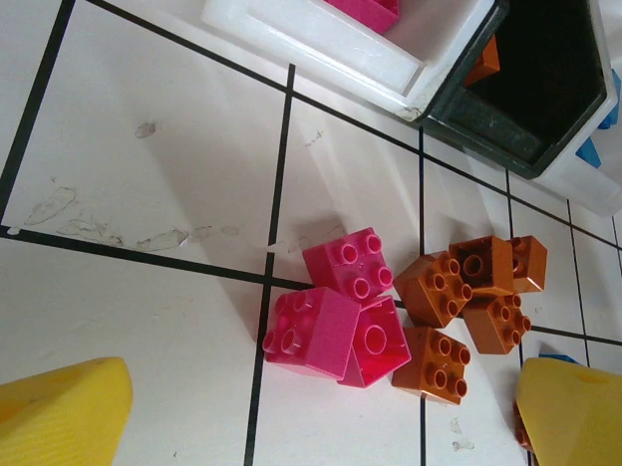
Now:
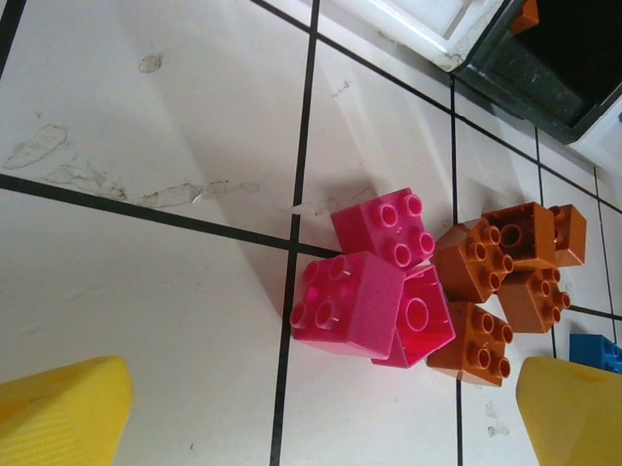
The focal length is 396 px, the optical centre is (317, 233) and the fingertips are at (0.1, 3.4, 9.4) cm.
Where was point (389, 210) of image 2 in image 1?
[350, 249]
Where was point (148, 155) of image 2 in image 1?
[142, 207]
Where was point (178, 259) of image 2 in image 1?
[166, 294]
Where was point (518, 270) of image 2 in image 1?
[481, 296]
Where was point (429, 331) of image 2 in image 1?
[386, 354]
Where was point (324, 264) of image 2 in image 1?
[291, 297]
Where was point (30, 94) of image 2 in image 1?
[47, 163]
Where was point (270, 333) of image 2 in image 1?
[245, 356]
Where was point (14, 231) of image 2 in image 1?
[32, 275]
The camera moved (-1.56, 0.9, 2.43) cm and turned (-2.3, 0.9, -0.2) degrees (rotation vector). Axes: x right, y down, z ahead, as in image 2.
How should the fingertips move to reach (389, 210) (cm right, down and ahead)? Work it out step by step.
Same point in image 1: (350, 249)
Lens distortion: small
Without the rotation = (350, 249) rotated by (2.3, -0.9, 0.2) degrees = (344, 233)
Parallax in x = 344 - 389 = -45 px
Pixels from centre = 344 - 317 = 27 px
Depth = (focal length · move right - pixels from centre · move ahead) / parallax = (396 · (-1.56) - 27 · 2.43) / (-45) = (-617.76 - 65.61) / (-45) = -683.37 / (-45) = 15.2 cm
Right of the camera = (x - centre x) · depth / focal length = (389 - 317) · 15.2 / 396 = 2.8 cm
Down from the camera = (y - centre y) · depth / focal length = (210 - 233) · 15.2 / 396 = -0.9 cm
Offset = (right, down, depth) - fingertips = (2.8, -0.9, 15.2) - (0.1, 3.4, 9.4) = (2.7, -4.3, 5.8) cm
Would the fingertips close on that exact spot? no
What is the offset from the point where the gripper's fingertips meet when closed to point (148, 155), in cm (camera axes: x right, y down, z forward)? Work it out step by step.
Same point in image 1: (142, 207)
Lens distortion: small
Without the rotation = (142, 207) rotated by (2.3, -0.9, 0.2) degrees = (134, 190)
Parallax in y = 190 - 155 = 35 px
Pixels from centre = 190 - 233 = -43 px
Depth = (focal length · move down - pixels from centre · move ahead) / parallax = (396 · 0.9 - (-43) · 2.43) / 35 = (356.4 - (-104.49)) / 35 = 460.89 / 35 = 13.2 cm
Right of the camera = (x - centre x) · depth / focal length = (148 - 317) · 13.2 / 396 = -5.6 cm
Down from the camera = (y - centre y) · depth / focal length = (155 - 233) · 13.2 / 396 = -2.6 cm
Offset = (right, down, depth) - fingertips = (-5.6, -2.6, 13.2) - (0.1, 3.4, 9.4) = (-5.7, -6.0, 3.8) cm
Would the fingertips close on that exact spot? no
